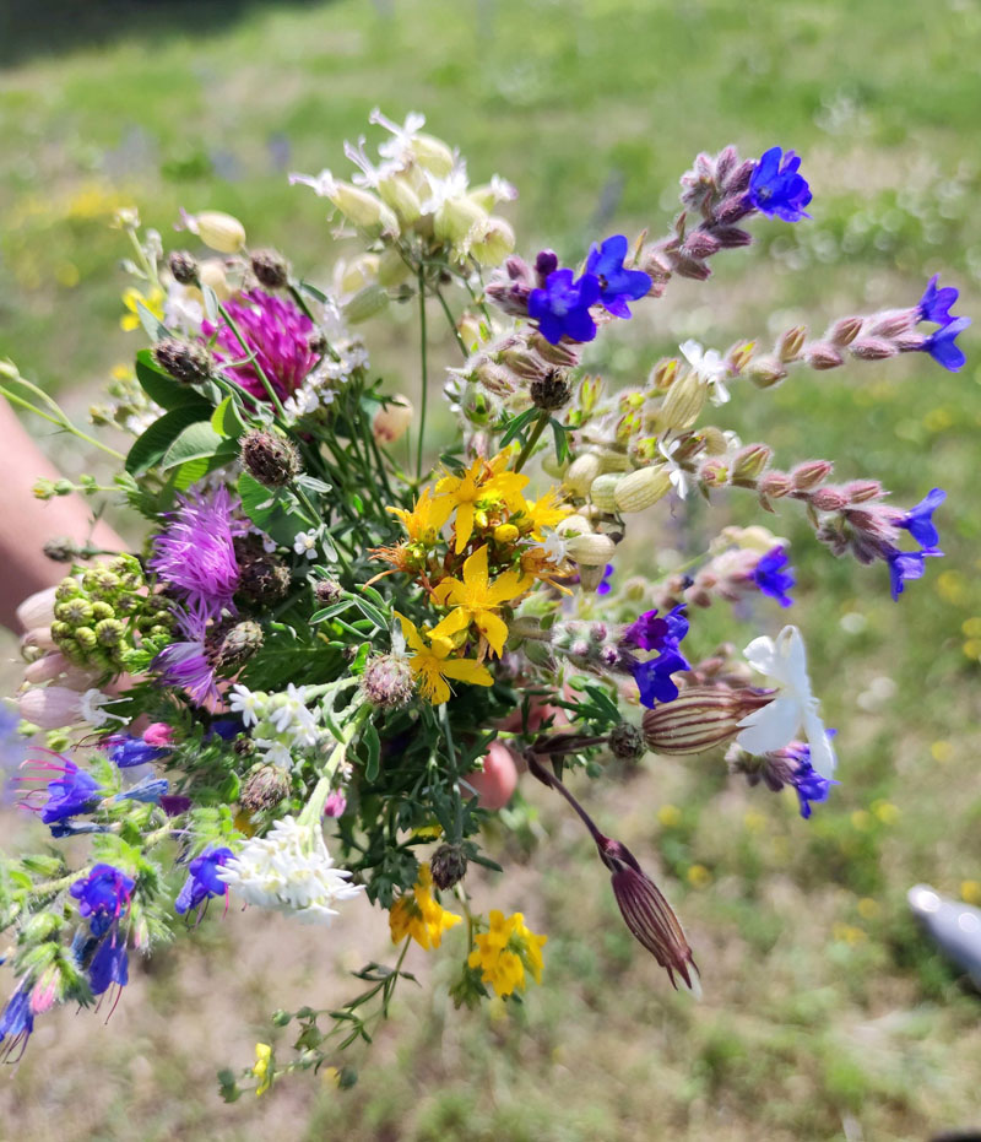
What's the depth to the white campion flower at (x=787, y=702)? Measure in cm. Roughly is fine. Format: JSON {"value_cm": 20}
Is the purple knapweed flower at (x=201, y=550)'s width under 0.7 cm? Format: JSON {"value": false}
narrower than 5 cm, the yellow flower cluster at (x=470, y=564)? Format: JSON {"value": true}
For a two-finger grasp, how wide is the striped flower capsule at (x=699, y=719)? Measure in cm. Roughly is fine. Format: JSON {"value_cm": 1}
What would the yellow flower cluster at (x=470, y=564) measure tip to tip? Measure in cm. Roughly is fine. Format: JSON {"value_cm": 4}
